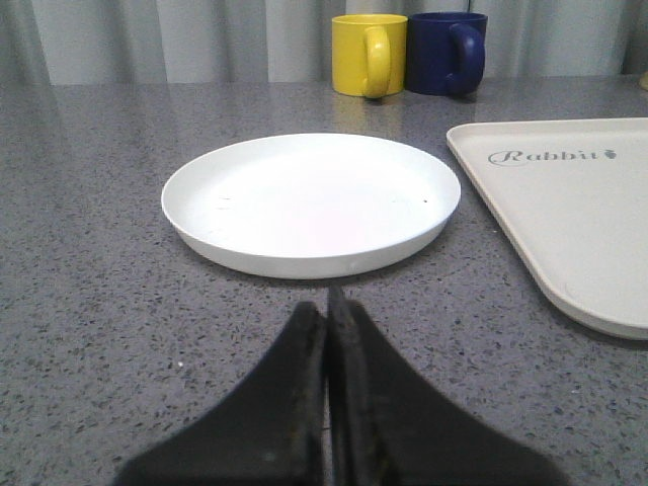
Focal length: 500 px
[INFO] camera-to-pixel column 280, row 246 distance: 28.3 centimetres
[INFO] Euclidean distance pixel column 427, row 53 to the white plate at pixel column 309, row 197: 30.4 centimetres
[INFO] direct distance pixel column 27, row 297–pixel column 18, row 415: 8.1 centimetres
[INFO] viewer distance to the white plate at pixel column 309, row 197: 34.0 centimetres
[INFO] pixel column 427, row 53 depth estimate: 55.7 centimetres
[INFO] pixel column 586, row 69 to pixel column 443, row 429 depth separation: 57.6 centimetres
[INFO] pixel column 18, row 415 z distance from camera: 18.3 centimetres
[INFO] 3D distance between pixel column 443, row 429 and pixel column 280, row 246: 22.1 centimetres
